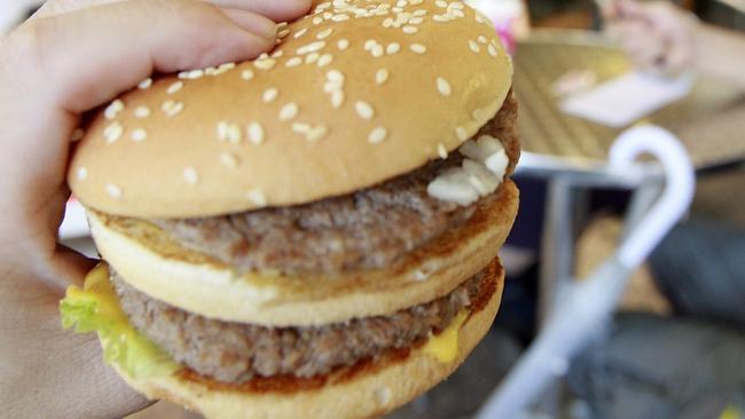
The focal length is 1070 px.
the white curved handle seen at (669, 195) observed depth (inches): 42
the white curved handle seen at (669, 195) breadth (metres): 0.09
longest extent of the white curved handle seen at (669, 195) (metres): 0.14
